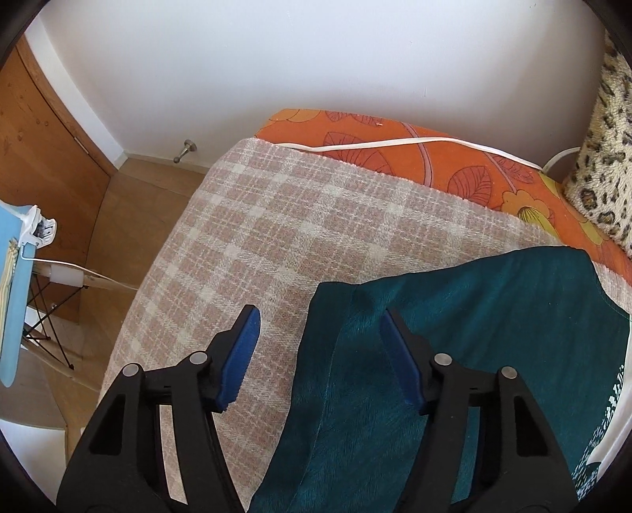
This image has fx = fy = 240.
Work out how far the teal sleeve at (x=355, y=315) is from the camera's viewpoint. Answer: It's roughly 14.6 centimetres from the lens.
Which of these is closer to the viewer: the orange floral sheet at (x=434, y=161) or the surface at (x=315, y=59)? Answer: The orange floral sheet at (x=434, y=161) is closer to the camera.
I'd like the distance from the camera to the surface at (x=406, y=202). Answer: Maybe 18.1 centimetres.
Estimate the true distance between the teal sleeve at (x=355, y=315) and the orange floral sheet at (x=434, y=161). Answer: 16.4 centimetres
